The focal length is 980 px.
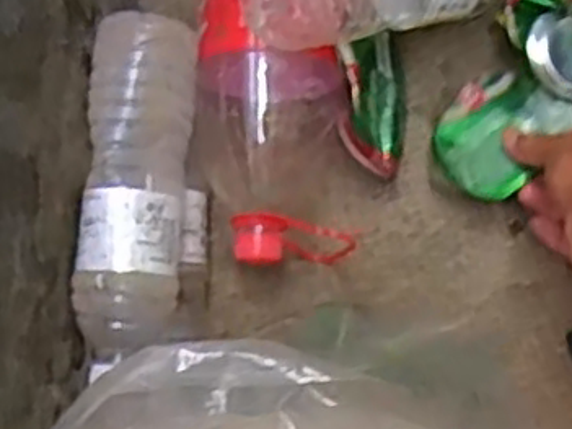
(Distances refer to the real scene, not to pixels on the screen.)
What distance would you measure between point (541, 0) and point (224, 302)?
0.984 feet

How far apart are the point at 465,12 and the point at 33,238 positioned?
30.7 centimetres

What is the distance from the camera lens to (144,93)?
584 mm

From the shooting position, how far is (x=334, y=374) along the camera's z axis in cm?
40.5

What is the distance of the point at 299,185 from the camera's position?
0.670 m

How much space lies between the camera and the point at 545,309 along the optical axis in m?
0.661

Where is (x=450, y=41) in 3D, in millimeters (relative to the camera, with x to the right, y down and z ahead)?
(120, -125, 697)

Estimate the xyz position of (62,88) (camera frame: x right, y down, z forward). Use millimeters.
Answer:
(-126, -72, 573)

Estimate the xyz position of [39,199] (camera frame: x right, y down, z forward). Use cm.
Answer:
(-13.1, -0.8, 54.0)

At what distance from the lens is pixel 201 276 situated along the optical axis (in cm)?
64.6

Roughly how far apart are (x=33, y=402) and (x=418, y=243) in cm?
27.7

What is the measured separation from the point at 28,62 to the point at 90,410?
206 mm

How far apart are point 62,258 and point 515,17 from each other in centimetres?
33.4

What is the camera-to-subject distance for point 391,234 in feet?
2.226

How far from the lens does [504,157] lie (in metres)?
0.631

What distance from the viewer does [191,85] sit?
0.607 m

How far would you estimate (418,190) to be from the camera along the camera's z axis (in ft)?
2.220

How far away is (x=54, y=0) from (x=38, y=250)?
13.8 cm
